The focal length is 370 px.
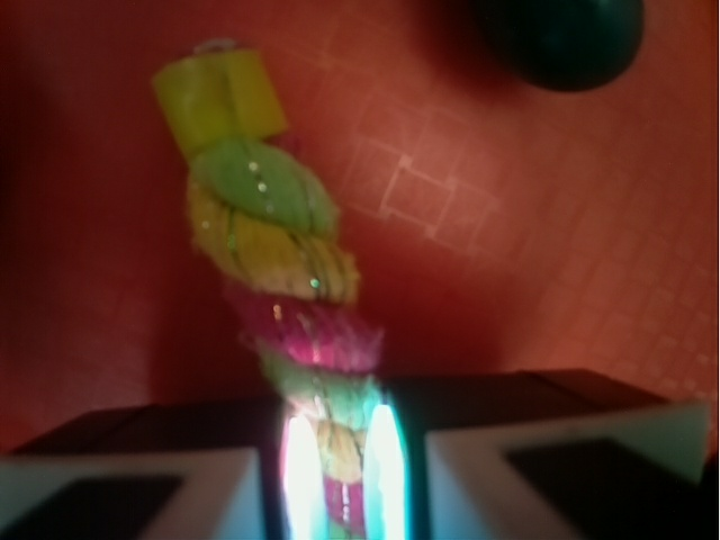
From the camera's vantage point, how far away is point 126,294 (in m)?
0.069

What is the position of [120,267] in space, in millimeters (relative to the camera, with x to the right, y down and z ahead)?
(-41, -2, 68)

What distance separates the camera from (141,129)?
0.062 m

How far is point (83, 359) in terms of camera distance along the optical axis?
7.1 cm

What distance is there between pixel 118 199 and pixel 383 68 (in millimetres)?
53

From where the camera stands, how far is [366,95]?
6.5 cm

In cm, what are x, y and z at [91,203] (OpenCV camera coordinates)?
(-4.5, -1.3, 6.4)

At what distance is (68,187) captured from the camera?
0.063 metres

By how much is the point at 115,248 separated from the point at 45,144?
2.2cm

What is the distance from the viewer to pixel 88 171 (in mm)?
63

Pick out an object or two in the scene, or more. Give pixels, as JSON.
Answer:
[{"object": "rope", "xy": [270, 225]}]

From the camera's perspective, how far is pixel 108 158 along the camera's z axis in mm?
63

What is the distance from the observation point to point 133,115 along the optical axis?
62mm

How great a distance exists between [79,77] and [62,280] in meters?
0.037
